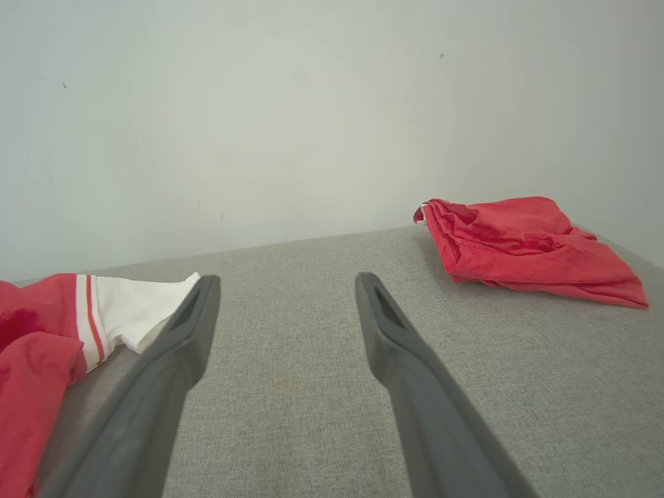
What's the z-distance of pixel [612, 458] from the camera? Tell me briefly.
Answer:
7.0 in from the camera.
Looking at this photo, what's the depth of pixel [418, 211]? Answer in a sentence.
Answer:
Its depth is about 15.8 in.
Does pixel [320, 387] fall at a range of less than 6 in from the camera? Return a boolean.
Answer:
False
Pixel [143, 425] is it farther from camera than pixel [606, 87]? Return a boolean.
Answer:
False
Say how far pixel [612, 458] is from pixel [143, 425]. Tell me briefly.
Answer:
Looks like 9.2 in.
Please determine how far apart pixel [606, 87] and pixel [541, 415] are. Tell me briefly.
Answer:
~24.0 in
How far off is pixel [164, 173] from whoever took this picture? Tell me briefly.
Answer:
Close to 21.9 in.
